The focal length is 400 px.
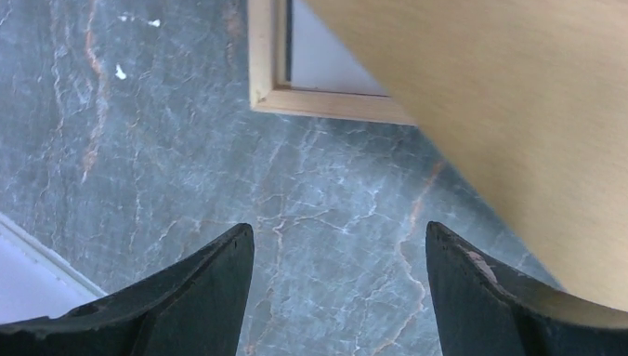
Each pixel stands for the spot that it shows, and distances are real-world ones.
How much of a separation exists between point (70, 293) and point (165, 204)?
0.15m

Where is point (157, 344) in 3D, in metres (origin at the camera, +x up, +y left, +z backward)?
(-0.030, 0.028, -0.073)

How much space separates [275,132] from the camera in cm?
29.0

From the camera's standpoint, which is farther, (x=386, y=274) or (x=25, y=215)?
(x=25, y=215)

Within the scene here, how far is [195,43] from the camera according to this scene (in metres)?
0.28

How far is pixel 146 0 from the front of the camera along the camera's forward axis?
28.1cm

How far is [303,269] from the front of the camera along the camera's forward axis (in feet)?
1.05

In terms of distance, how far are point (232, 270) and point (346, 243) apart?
19.2 cm

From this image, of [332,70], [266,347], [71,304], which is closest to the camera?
[332,70]

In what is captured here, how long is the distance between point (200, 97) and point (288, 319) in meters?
0.19

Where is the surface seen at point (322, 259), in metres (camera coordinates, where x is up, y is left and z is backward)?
(-0.064, -0.007, -0.314)

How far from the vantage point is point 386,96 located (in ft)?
0.86

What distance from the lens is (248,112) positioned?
29.0 centimetres

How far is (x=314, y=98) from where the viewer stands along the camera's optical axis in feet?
0.85

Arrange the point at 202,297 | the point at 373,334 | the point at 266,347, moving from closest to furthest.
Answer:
the point at 202,297, the point at 373,334, the point at 266,347

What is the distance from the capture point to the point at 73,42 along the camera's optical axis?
0.997 ft

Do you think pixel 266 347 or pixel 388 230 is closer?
pixel 388 230

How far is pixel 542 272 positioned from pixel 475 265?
22.6 cm

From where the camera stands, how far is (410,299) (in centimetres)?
30.8

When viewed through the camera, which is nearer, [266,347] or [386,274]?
[386,274]

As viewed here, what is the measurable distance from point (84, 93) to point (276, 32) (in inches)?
6.47

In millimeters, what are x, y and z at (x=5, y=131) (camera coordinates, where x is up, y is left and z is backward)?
(38, 251, -343)

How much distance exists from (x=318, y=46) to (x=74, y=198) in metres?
0.24
